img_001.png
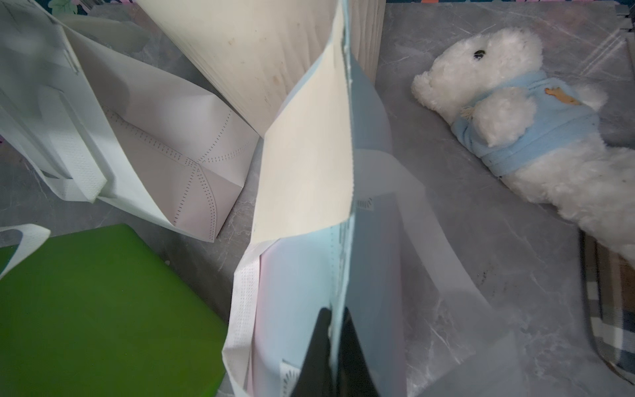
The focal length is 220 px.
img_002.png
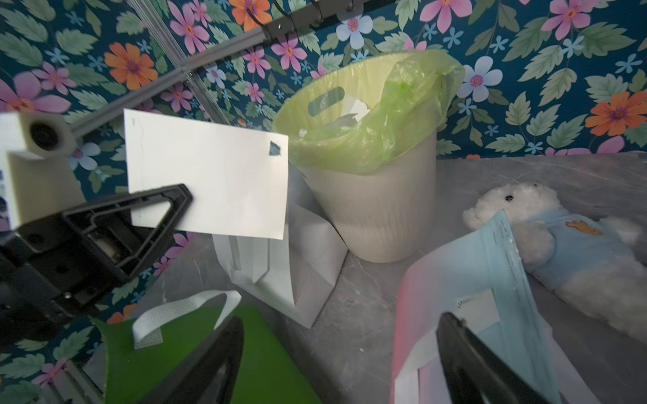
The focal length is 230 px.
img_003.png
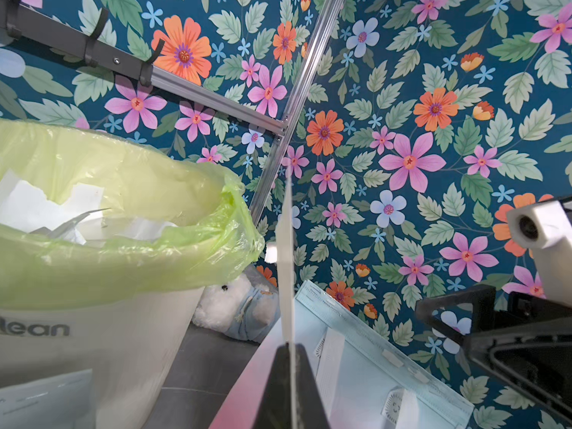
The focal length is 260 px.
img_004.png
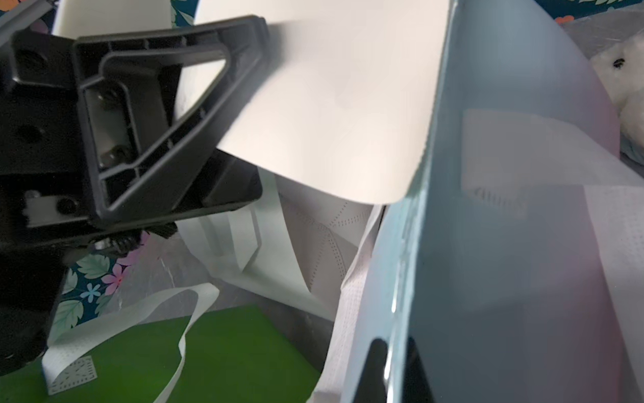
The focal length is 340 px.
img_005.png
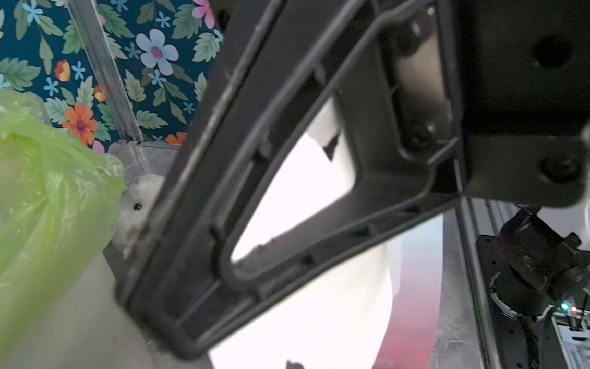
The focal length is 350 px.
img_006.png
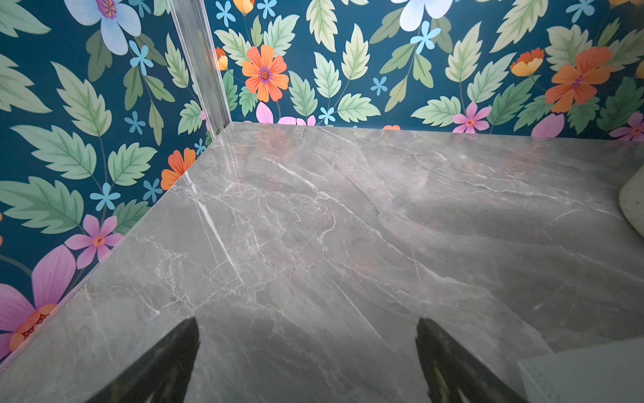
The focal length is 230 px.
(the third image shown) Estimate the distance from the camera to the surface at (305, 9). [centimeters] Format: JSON {"estimate_cm": 64.4}
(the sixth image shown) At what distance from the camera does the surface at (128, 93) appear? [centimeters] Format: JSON {"estimate_cm": 31.0}
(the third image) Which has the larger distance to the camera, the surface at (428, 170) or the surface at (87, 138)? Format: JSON {"estimate": "surface at (428, 170)"}
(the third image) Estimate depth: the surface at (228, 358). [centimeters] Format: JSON {"estimate_cm": 50.1}
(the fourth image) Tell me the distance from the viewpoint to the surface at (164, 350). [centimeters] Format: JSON {"estimate_cm": 33.3}
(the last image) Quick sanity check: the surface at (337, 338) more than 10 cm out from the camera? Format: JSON {"estimate": true}
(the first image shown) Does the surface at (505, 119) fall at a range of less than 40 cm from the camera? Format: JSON {"estimate": true}
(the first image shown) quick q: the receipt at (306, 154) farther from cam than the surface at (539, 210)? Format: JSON {"estimate": false}
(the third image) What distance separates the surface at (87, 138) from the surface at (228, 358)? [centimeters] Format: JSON {"estimate_cm": 41.6}
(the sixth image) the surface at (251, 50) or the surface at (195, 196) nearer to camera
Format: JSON {"estimate": "surface at (195, 196)"}
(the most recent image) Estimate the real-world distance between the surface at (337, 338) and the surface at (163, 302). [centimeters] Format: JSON {"estimate_cm": 15.3}
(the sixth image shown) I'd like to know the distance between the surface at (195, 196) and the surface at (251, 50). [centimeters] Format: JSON {"estimate_cm": 28.0}
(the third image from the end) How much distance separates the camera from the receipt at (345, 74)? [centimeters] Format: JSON {"estimate_cm": 10.4}
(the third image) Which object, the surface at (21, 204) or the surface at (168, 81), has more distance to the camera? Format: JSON {"estimate": "surface at (168, 81)"}
